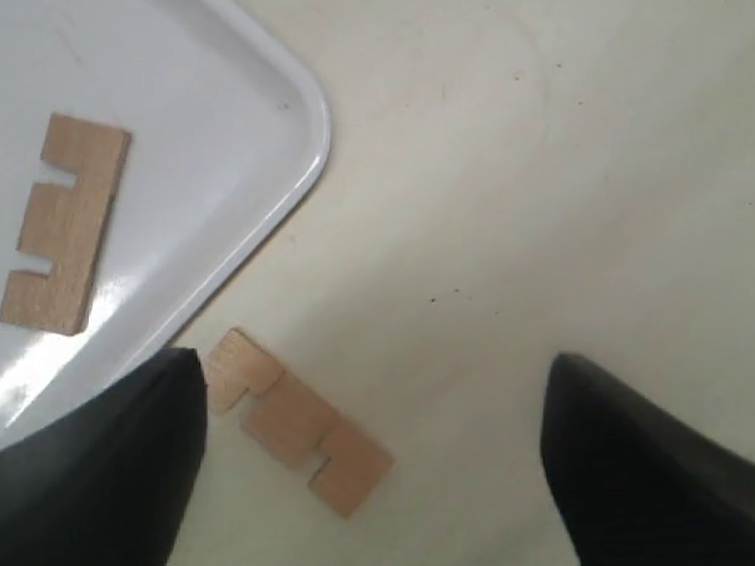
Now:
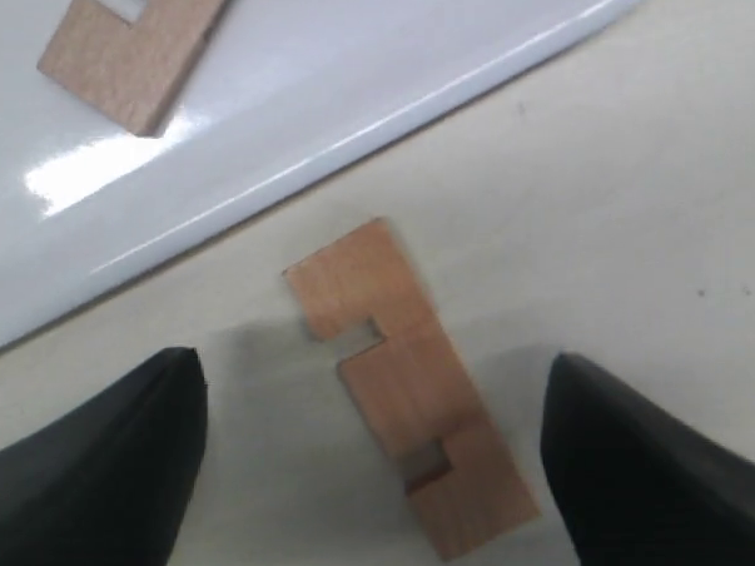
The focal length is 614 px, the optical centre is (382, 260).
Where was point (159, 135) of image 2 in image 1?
[84, 330]
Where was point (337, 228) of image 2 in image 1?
[210, 343]
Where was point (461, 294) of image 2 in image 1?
[297, 352]
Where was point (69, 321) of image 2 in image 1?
hidden
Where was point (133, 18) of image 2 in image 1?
[47, 272]
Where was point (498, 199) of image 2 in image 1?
[296, 290]
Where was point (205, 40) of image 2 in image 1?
[93, 268]
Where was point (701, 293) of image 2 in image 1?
[428, 299]
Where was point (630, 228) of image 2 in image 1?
[374, 278]
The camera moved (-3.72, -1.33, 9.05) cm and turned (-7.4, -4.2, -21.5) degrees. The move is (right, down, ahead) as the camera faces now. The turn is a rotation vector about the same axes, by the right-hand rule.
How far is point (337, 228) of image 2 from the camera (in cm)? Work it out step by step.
Match in image 1: (210, 343)
Lens distortion: small
Corrected for the turn = (210, 343) rotated by (7.4, 4.2, 21.5) degrees = (254, 205)
Shift in x = 254 - 337 = -83 px
Pixels from centre = 254 - 382 = -128 px
Depth = (focal length · move right - pixels from centre · move ahead) / shift = (614 · (-3.72) - (-128) · 9.05) / (-83) = (-2284.08 - (-1158.4)) / (-83) = -1125.68 / (-83) = 13.6 cm
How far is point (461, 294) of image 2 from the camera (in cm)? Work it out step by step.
Match in image 1: (297, 352)
Lens distortion: small
Corrected for the turn = (297, 352) rotated by (7.4, 4.2, 21.5) degrees = (329, 245)
Shift in x = 329 - 461 = -132 px
Pixels from centre = 329 - 382 = -53 px
Depth = (focal length · move right - pixels from centre · move ahead) / shift = (614 · (-3.72) - (-53) · 9.05) / (-132) = (-2284.08 - (-479.65)) / (-132) = -1804.43 / (-132) = 13.7 cm
